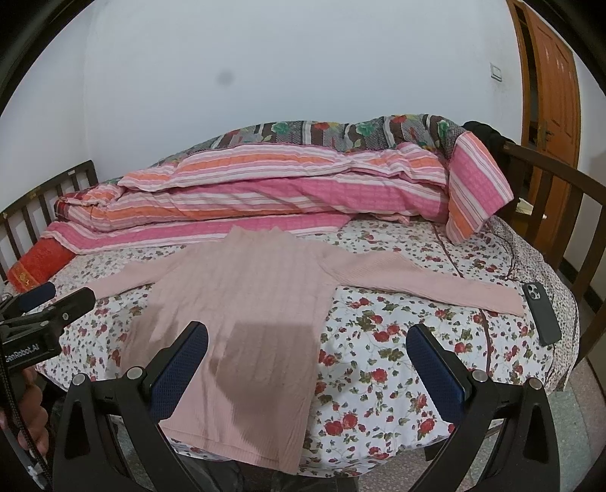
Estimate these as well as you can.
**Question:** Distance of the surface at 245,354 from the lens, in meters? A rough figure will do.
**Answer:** Estimated at 0.30m.

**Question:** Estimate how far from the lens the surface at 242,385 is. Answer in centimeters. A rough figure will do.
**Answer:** About 27cm.

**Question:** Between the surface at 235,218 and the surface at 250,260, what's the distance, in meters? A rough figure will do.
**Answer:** Best guess: 0.24m.

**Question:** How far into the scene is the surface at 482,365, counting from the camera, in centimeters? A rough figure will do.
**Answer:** About 25cm from the camera.

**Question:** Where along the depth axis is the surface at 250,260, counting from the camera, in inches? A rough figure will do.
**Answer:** Its depth is about 20in.

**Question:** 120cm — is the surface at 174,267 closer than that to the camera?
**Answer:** yes

